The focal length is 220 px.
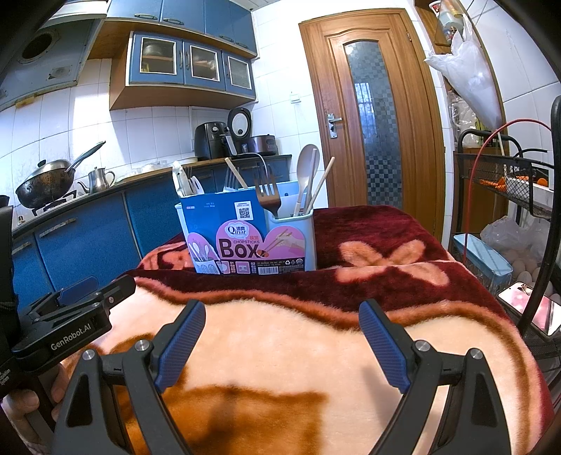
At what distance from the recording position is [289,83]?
1.31m

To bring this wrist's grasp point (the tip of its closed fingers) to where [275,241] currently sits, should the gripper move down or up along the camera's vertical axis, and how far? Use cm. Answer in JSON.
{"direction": "up", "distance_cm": 3.9}

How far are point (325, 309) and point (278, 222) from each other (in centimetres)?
11.5

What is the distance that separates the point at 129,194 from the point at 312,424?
32.62 inches

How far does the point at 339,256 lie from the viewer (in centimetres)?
32.0

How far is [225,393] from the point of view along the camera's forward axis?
0.12m

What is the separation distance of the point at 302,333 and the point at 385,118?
145.9 cm

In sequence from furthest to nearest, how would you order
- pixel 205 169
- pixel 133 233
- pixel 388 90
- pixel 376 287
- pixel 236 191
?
pixel 388 90 → pixel 205 169 → pixel 133 233 → pixel 236 191 → pixel 376 287

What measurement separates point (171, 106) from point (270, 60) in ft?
2.86

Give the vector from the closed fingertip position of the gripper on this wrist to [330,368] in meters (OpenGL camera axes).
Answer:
(0.034, -0.054, -0.004)

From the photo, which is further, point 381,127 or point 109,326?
point 381,127

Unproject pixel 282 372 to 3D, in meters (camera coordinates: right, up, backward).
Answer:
(0.001, -0.094, -0.136)

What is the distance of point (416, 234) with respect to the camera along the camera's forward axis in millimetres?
316

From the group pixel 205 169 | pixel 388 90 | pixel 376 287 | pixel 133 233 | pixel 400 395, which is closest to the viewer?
pixel 400 395

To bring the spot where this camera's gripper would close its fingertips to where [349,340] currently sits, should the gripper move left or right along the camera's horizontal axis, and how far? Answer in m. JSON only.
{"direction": "right", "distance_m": 0.054}

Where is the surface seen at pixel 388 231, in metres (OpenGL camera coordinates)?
(0.193, 0.021, -0.352)

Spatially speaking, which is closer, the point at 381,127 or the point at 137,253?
the point at 137,253

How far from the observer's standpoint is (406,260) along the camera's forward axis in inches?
11.00

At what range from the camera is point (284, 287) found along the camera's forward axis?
243 mm

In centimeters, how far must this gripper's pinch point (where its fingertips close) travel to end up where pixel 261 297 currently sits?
10.5

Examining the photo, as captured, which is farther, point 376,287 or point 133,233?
point 133,233

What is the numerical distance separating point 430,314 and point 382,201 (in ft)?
4.50

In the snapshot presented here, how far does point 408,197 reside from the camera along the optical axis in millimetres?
1245

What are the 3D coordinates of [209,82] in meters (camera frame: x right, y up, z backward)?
(-0.462, 1.037, -1.046)

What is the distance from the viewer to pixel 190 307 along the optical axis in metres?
0.10

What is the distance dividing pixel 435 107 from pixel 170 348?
160.5 cm

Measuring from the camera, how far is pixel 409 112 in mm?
1013
